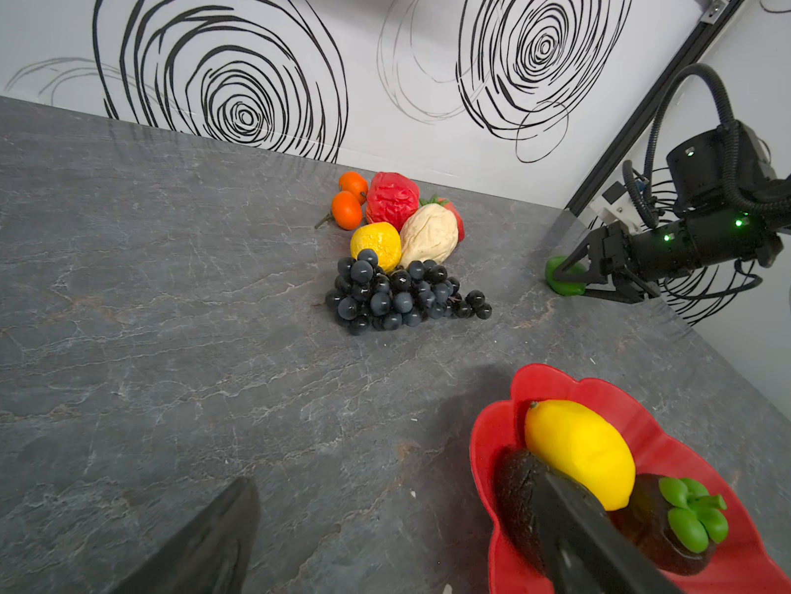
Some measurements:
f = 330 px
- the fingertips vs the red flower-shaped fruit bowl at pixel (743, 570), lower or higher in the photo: higher
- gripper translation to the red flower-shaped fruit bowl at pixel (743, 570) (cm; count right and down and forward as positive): [+25.2, +18.6, +7.0]
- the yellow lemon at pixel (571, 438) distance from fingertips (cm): 19.4
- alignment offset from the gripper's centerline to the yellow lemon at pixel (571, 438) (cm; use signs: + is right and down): [+12.4, +10.3]
